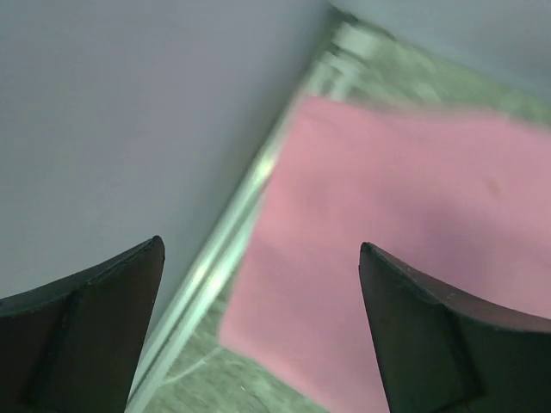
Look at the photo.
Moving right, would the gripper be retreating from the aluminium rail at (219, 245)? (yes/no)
Yes.
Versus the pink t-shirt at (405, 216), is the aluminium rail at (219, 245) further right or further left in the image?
left
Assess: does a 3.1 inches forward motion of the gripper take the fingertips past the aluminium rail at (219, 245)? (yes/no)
No.
